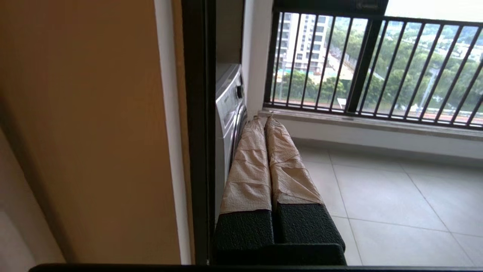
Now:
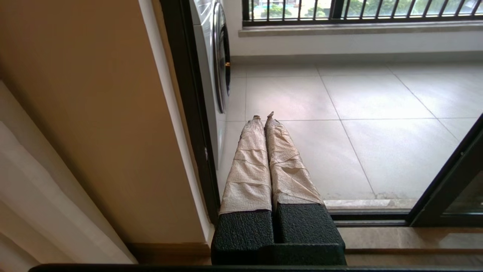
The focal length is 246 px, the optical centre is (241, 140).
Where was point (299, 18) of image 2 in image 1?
[316, 107]
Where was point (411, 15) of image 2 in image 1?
[423, 118]
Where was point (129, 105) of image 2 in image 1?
[143, 236]
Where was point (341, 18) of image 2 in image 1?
[356, 112]
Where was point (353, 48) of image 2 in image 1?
[366, 141]
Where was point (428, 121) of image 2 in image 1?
[440, 234]
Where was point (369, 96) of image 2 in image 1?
[379, 195]
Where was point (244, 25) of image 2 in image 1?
[264, 106]
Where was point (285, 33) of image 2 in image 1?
[302, 119]
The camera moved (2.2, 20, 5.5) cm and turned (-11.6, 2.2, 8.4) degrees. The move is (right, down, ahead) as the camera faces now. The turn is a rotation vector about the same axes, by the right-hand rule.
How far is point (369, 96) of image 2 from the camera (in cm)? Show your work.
Same point in image 1: (379, 195)
Lens distortion: small
Without the rotation = (379, 195) rotated by (11.6, -2.2, -8.4) degrees = (367, 125)
Shift in y = 125 - 96 = 29 px
Pixels from centre = 125 - 140 = -15 px
Depth = (focal length * move down - pixels from centre * move ahead) / shift = (246 * 20 - (-15) * 5.5) / 29 = (4920 - (-82.5)) / 29 = 5002.5 / 29 = 172.5 cm
